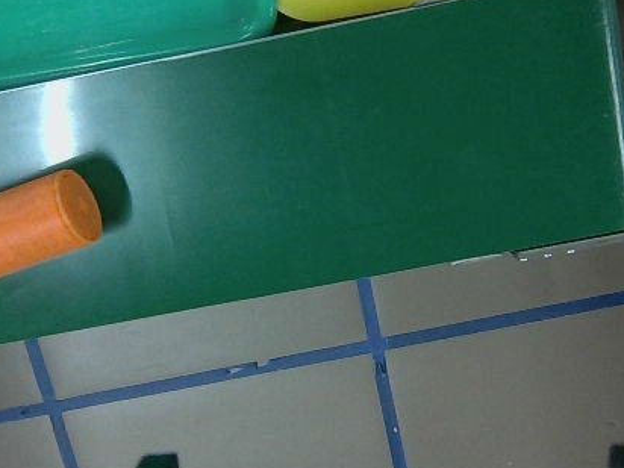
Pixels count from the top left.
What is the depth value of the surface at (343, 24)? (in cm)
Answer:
Around 39.4 cm.
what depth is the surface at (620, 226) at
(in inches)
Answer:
That's 16.2 in.
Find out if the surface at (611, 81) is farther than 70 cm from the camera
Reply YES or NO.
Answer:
NO
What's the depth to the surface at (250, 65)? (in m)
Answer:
0.401 m, roughly.
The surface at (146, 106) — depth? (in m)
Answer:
Depth: 0.410 m.
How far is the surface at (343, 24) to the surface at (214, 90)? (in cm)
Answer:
Around 8.2 cm, point to point.
